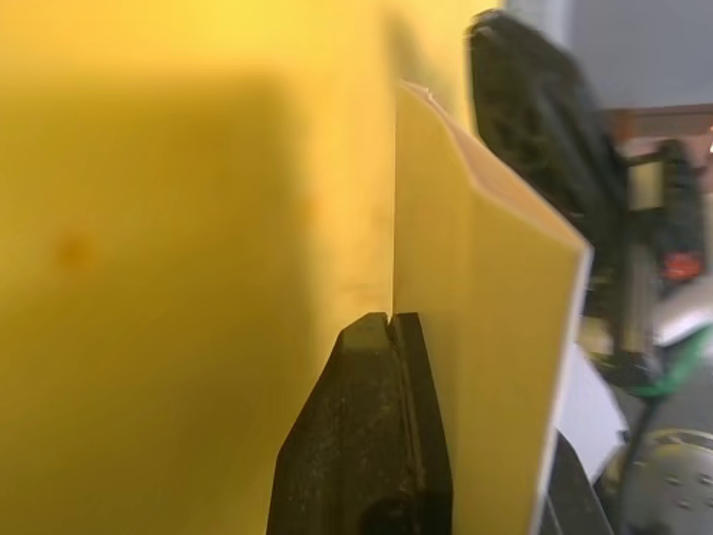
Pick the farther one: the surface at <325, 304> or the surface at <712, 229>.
the surface at <712, 229>

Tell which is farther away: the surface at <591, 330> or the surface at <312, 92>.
the surface at <591, 330>

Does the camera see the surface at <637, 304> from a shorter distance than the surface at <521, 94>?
no

